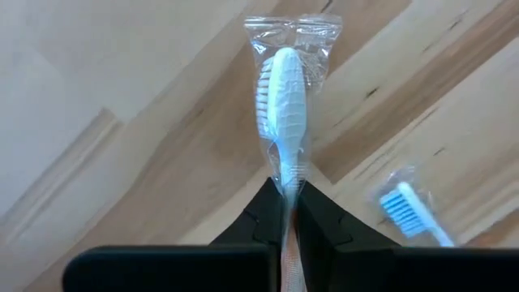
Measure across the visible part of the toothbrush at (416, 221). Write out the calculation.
True size ≈ 1.8 cm
Edge pixels: (402, 232), (429, 212)
Size in the image = √((429 - 402)² + (232 - 212)²) = 34 px
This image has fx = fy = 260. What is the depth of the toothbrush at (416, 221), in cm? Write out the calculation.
Distance from the camera = focal length · true size / size in the image = 260 · 1.8 / 34 = 13.8 cm
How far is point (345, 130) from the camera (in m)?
0.12
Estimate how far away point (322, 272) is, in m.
0.06
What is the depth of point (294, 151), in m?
0.10
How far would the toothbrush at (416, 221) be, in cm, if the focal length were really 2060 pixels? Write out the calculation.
Distance from the camera = focal length · true size / size in the image = 2060 · 1.8 / 34 = 109.1 cm
